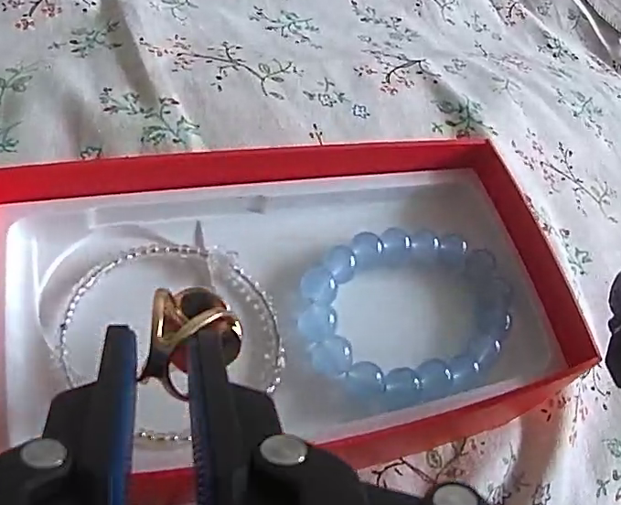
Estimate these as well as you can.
How far back from the lens is the red box at x=545, y=267 (cm)? A rough figure will do. Answer in a sentence.

In camera coordinates, the red box at x=545, y=267 has a depth of 18 cm.

Distance of the point at x=451, y=359 from the lens (cm)? A rough figure will do. Answer in a sentence.

Measured from the camera, the point at x=451, y=359 is 16 cm away.

How far is the red box at x=545, y=267 from the point at x=451, y=359 (cm)? A rough figure will do. Answer in a sentence.

distance from the red box at x=545, y=267 to the point at x=451, y=359 is roughly 5 cm

So which is further, the point at x=26, y=131 or the point at x=59, y=235? Answer in a sentence.

Between the point at x=59, y=235 and the point at x=26, y=131, the one that lies farther from the camera is the point at x=26, y=131.

From where this photo was taken, how far away is the point at x=21, y=402 (cm)? A rough figure will do. Tell me briefly.

The point at x=21, y=402 sits 13 cm from the camera.

